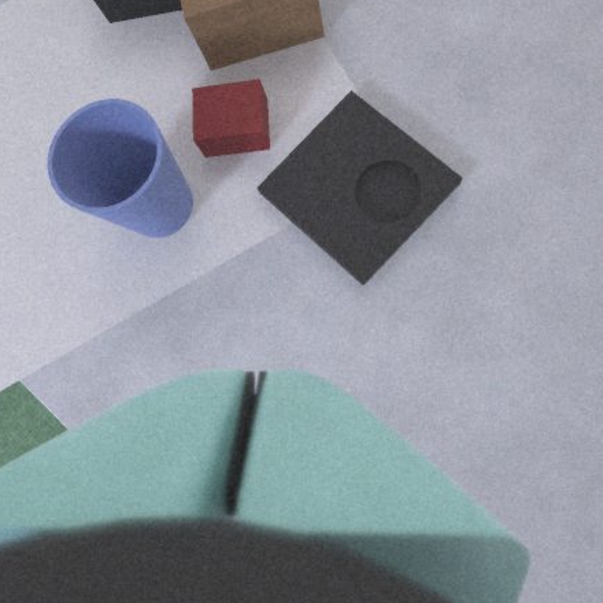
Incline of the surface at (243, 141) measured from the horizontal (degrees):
90 degrees
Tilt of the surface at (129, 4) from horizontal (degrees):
90 degrees
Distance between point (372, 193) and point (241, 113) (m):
0.10 meters
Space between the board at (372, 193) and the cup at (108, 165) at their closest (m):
0.05 meters
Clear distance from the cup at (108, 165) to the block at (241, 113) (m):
0.02 meters
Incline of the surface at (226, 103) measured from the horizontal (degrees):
0 degrees
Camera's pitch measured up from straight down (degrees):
14 degrees
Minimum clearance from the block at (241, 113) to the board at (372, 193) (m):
0.02 meters
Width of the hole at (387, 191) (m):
0.04 meters
